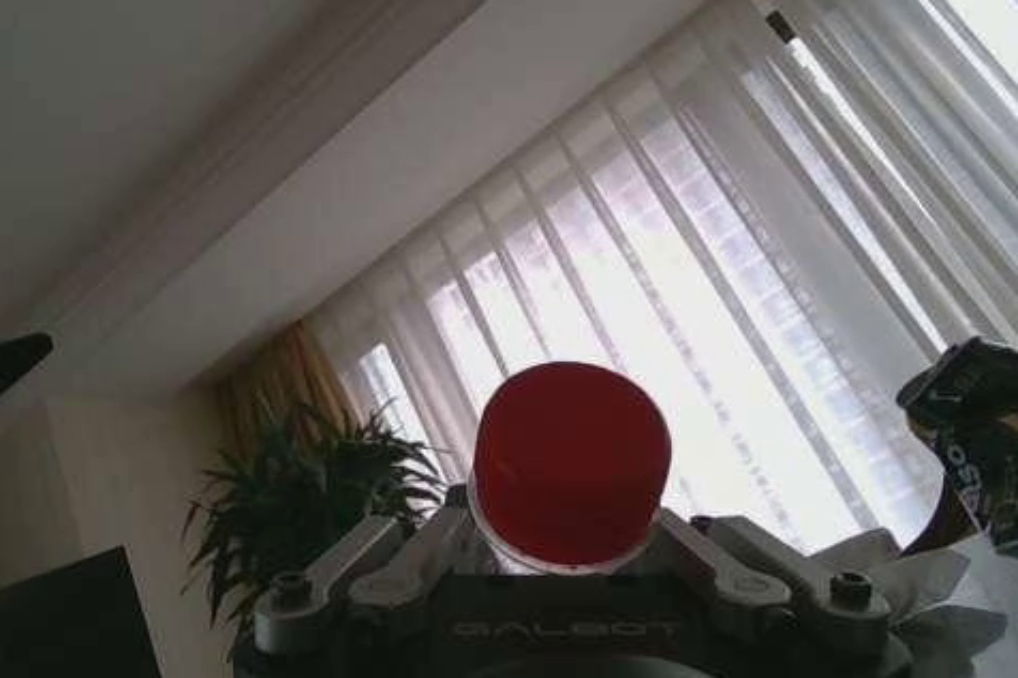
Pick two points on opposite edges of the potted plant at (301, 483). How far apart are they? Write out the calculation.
True size ≈ 59.4 cm
Opposite edges: (199, 543), (390, 432)
Apparent size = sqrt((390 - 199)^2 + (543 - 432)^2) = 221 px
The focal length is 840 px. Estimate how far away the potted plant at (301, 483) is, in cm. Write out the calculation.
Depth = focal length * true size / apparent size = 840 * 59.4 / 221 = 225.8 cm
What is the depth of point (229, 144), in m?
2.344
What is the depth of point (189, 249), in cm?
243.2
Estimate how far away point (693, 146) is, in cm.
265.6
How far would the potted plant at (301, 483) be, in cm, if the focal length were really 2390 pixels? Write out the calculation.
Depth = focal length * true size / apparent size = 2390 * 59.4 / 221 = 642.4 cm
